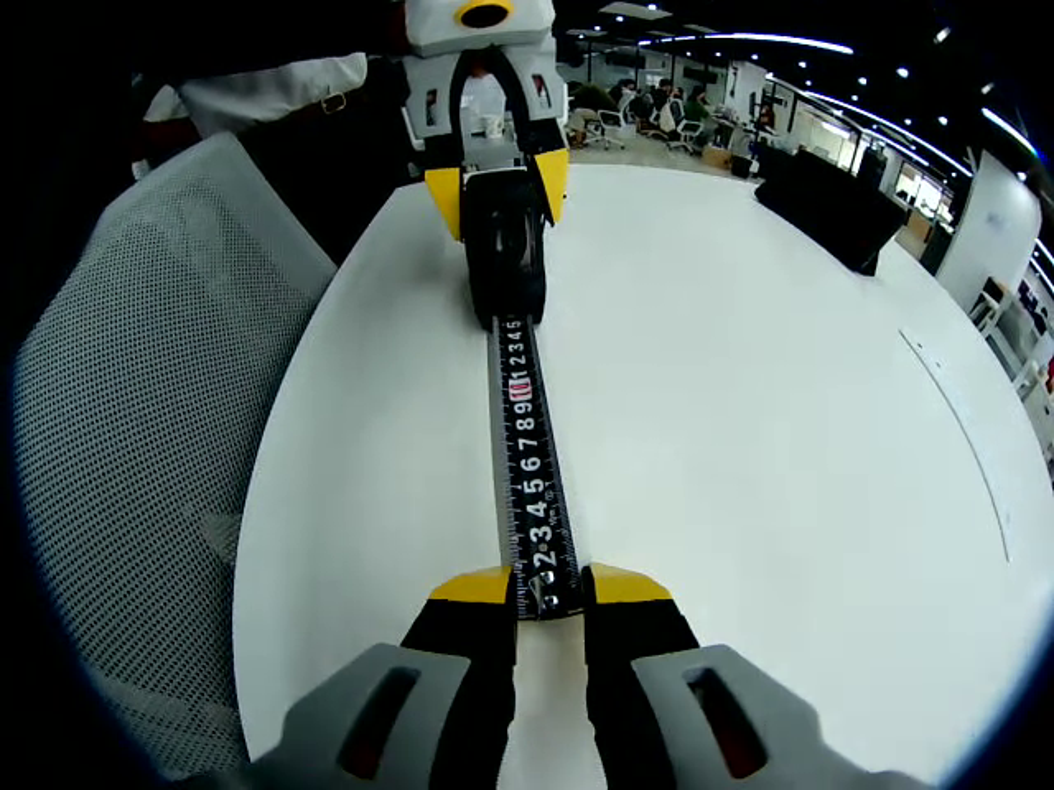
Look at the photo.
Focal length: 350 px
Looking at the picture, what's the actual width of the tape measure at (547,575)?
2.4 cm
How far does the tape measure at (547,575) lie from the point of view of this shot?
11.0 cm
